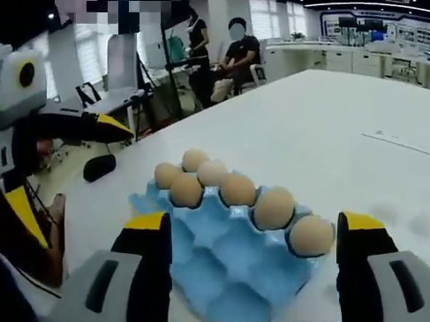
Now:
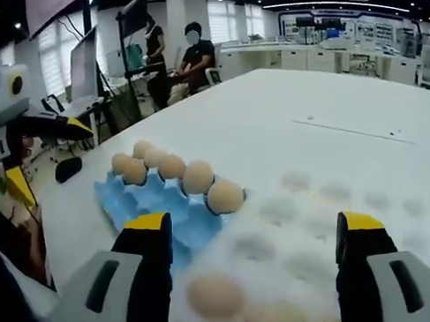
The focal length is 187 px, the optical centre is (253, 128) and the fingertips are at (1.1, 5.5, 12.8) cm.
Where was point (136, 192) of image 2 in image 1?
[188, 218]
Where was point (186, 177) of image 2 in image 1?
[257, 203]
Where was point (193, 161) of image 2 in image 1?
[260, 182]
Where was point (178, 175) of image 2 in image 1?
[246, 201]
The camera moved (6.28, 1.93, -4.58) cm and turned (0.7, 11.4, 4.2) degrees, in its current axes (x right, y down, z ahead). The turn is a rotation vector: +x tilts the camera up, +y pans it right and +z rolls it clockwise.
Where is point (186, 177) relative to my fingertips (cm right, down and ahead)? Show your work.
In image 1: (257, 203)
Lens distortion: too large to triangulate
Estimated depth ≈ 22.1 cm
Right of the camera ≈ -8.6 cm
Down from the camera ≈ 6.3 cm
From the fingertips = (right, down, depth) - fingertips = (-8.6, 6.3, 22.1) - (1.1, 5.5, 12.8) = (-9.7, 0.8, 9.3) cm
Is that point where the fingertips would close? no
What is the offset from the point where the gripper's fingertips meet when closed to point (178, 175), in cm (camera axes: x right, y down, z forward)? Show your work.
In image 1: (246, 201)
Lens distortion: too large to triangulate
Estimated depth ≈ 23.5 cm
Right of the camera ≈ -10.3 cm
Down from the camera ≈ 6.5 cm
From the fingertips = (right, down, depth) - fingertips = (-10.3, 6.5, 23.5) - (1.1, 5.5, 12.8) = (-11.4, 1.0, 10.7) cm
Is that point where the fingertips would close? no
